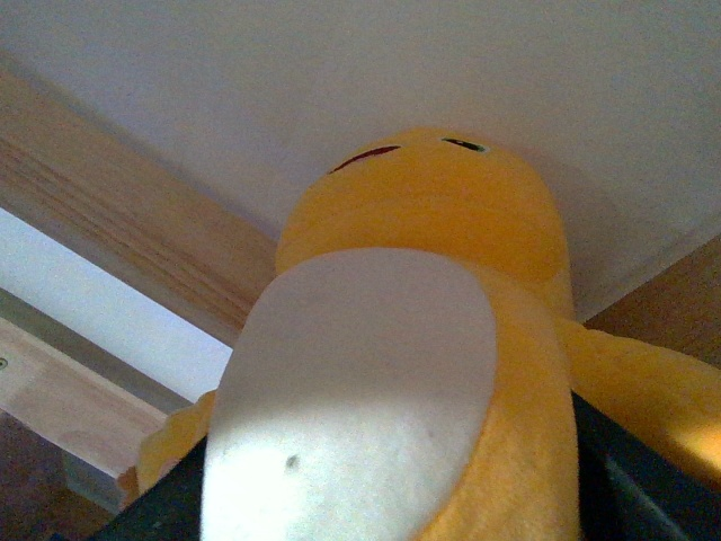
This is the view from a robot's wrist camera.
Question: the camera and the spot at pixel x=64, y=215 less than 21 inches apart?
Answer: Yes

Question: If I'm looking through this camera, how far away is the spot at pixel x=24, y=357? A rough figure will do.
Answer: 17 inches

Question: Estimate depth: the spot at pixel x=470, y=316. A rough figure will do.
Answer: 3 inches

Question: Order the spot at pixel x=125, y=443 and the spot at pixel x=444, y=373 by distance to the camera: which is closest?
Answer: The spot at pixel x=444, y=373

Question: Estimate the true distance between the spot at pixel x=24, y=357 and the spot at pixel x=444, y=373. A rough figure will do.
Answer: 19 inches

